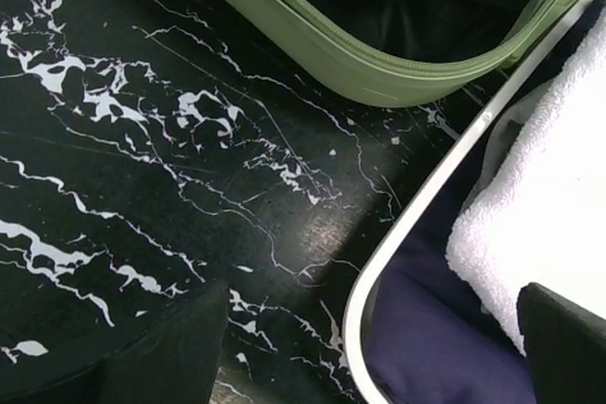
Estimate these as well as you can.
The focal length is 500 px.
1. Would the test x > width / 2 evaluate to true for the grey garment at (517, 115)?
yes
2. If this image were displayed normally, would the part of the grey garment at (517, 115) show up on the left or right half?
right
